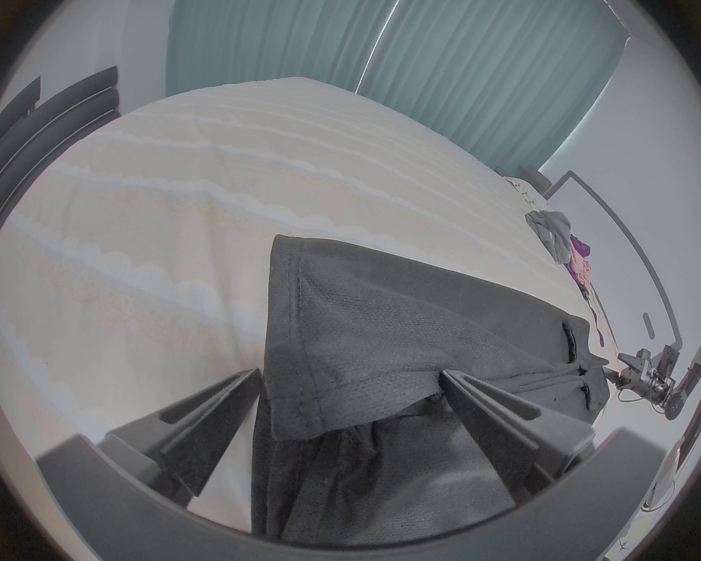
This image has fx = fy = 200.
does the spot at (357, 117) sit further than 40 inches away from the lens Answer: Nope
Give the 3D distance separating the spot at (279, 302) and the spot at (277, 207). Answer: 2.9 inches
In this image, which is closer: the spot at (279, 302) or the spot at (334, 107)? Answer: The spot at (279, 302)
